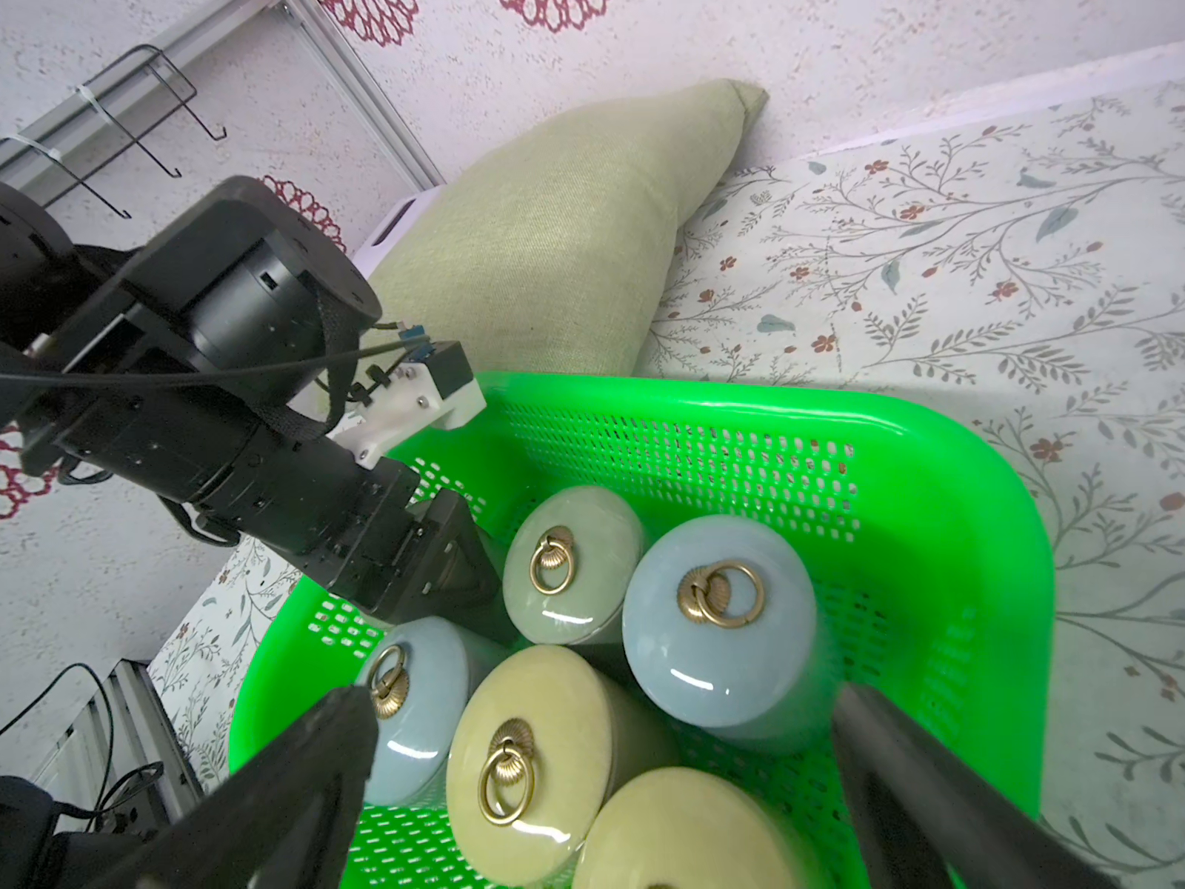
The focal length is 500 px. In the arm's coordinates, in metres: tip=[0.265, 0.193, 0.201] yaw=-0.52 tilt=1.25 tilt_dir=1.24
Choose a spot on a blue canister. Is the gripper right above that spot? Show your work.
Blue canister: pixel (735, 661)
Where the gripper would land: (753, 803)
Gap right in the image ~ 0.002 m
Gap up in the image ~ 0.038 m
Image right, in the arm's axes = (cos(yaw), sin(yaw)) = (cos(-0.52), sin(-0.52)) = (0.868, -0.497)
Image up, in the arm's axes = (-sin(yaw), cos(yaw)) = (0.497, 0.868)
Move = gap right * image right + gap up * image up = 0.002 * (0.868, -0.497) + 0.038 * (0.497, 0.868) = (0.021, 0.032) m
Goal = tip + move = (0.265, 0.193) + (0.021, 0.032) = (0.286, 0.225) m
Distance to move = sqrt(0.021**2 + 0.032**2) = 0.038 m
Lined up (within 0.02 m)? 0.038 >= 0.02, so no
